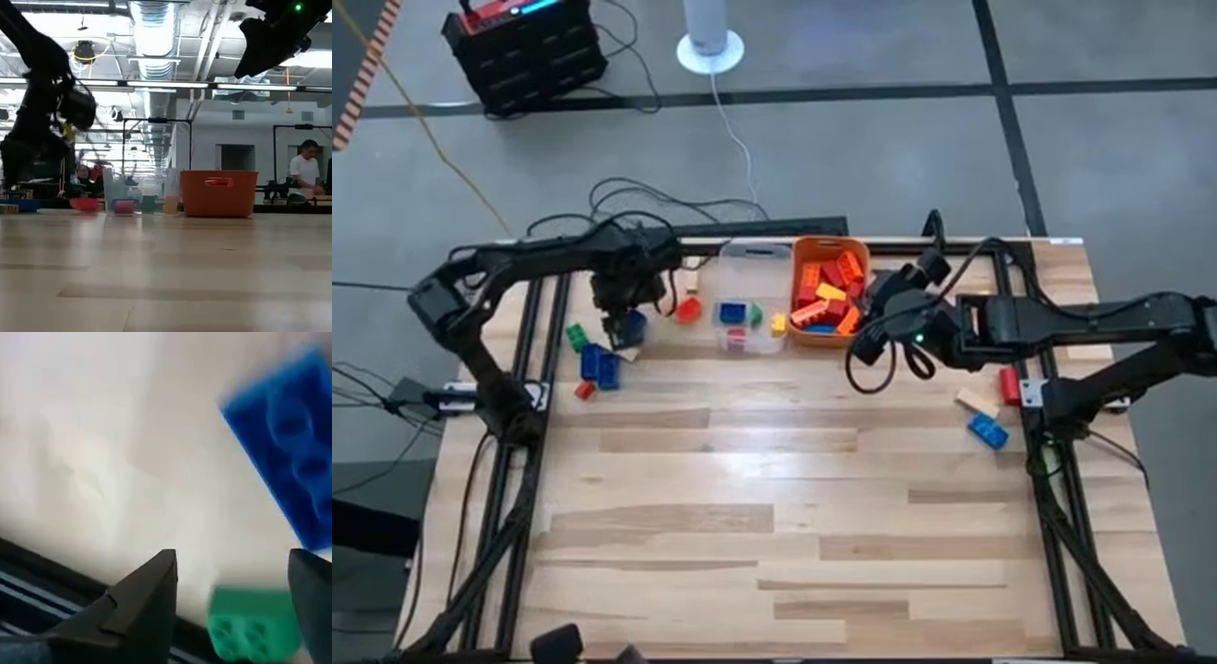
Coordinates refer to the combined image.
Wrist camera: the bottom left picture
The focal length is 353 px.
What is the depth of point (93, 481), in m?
0.168
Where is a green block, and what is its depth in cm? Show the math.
Pixel: (256, 625)
Edge pixels: (252, 661), (255, 586)
Size in the image = √((255 - 252)² + (661 - 586)²) = 75 px
Real size ≈ 3.8 cm
Depth = focal length × real size / size in the image = 353 × 3.8 / 75 = 17.9 cm
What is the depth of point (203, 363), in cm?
12.4
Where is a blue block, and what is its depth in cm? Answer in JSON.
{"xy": [311, 449], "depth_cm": 10.8}
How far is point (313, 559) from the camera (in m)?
0.096
